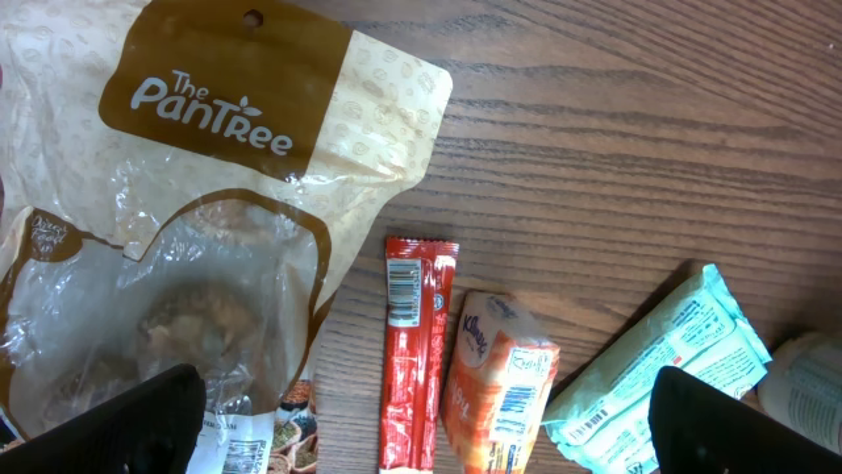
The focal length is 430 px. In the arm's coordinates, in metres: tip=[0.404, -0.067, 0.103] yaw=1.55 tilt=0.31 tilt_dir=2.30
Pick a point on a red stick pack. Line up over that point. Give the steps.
Red stick pack: pixel (419, 258)
Where the gripper would land: (365, 254)
Error right in the image ≈ 0.024 m
Error up in the image ≈ -0.001 m
Image right, in the arm's axes = (cos(yaw), sin(yaw)) = (cos(1.55), sin(1.55)) = (0.021, 1.000)
Image up, in the arm's axes = (-sin(yaw), cos(yaw)) = (-1.000, 0.021)
Move = error right * image right + error up * image up = 0.024 * (0.021, 1.000) + (-0.001) * (-1.000, 0.021) = (0.002, 0.024) m
Goal = tip + move = (0.404, -0.067) + (0.002, 0.024) = (0.406, -0.043) m
Distance to move = sqrt(0.002^2 + 0.024^2) = 0.024 m
Lined up to begin with (within 0.02 m)? 0.024 >= 0.02, so no
